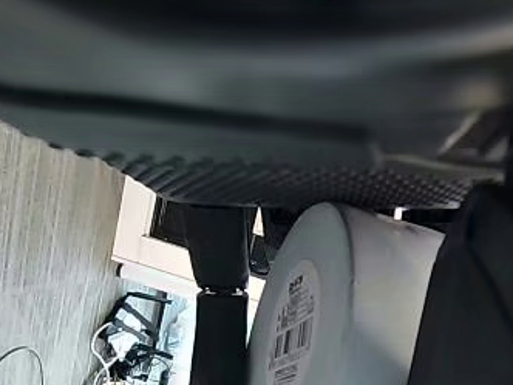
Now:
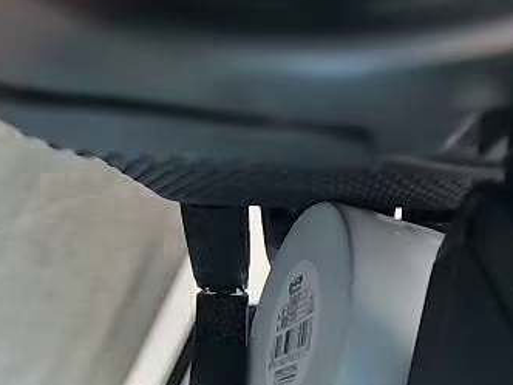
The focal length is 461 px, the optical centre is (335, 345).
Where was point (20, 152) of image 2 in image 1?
out of view
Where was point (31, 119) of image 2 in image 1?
on the gripper
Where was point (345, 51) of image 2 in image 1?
moved
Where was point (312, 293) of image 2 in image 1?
moved
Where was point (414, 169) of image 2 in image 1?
on the gripper
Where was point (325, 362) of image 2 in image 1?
moved
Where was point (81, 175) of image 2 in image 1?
out of view
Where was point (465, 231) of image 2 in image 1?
on the gripper
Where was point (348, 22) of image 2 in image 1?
on the gripper
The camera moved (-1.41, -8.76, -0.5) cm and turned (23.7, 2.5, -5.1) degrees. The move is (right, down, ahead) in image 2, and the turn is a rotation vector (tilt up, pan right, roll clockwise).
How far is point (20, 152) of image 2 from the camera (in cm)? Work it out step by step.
Match in image 1: out of view, so can't triangulate
Estimated depth ~ 88.4 cm
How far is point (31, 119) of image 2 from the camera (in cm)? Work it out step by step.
Match in image 1: it moves with the camera, so can't triangulate
Estimated depth ~ 5.2 cm
